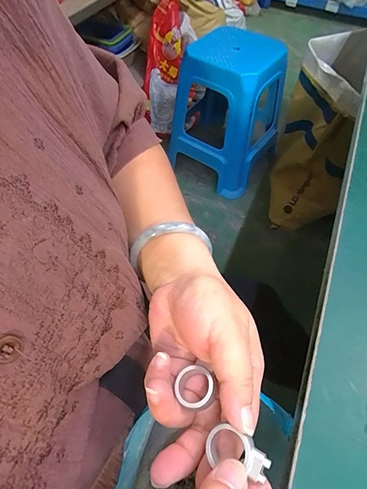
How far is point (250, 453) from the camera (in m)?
0.17
